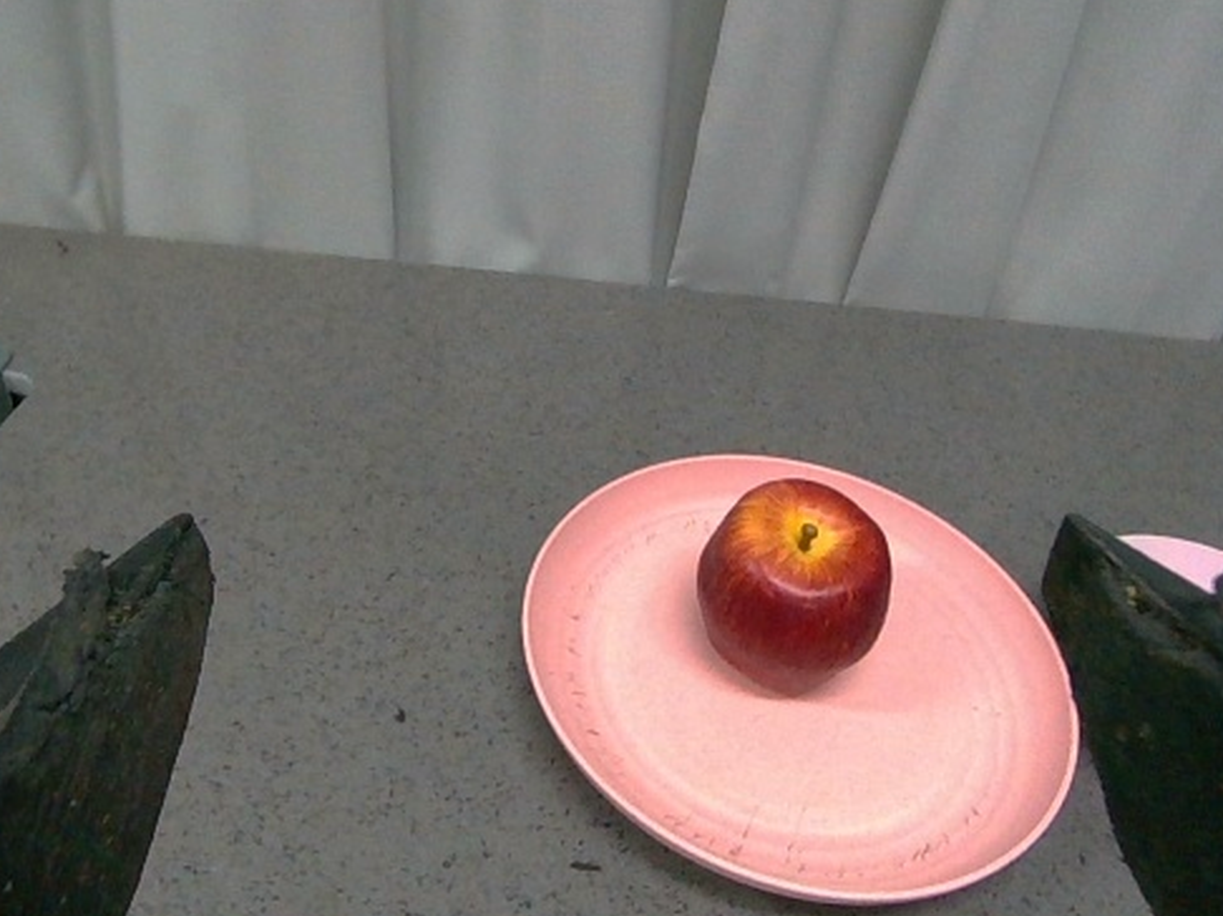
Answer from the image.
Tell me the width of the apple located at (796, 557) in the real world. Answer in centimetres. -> 8.3 centimetres.
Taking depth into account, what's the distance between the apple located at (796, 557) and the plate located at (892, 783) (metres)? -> 0.098 metres.
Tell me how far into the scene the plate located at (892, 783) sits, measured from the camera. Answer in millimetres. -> 396 millimetres.
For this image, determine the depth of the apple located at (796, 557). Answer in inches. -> 15.7 inches.
